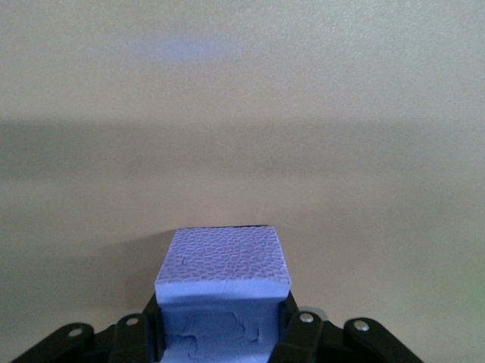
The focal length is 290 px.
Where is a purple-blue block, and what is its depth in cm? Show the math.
Position in the image: (223, 281)
Edge pixels: (155, 294), (287, 294)
Span in pixels = 287 − 155 = 132 px
Actual span ≈ 5.5 cm
Distance = focal length × actual span / span in pixels = 290 × 5.5 / 132 = 12.1 cm
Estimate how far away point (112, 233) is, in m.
0.173
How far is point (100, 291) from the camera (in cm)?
18.6
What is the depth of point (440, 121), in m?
0.175
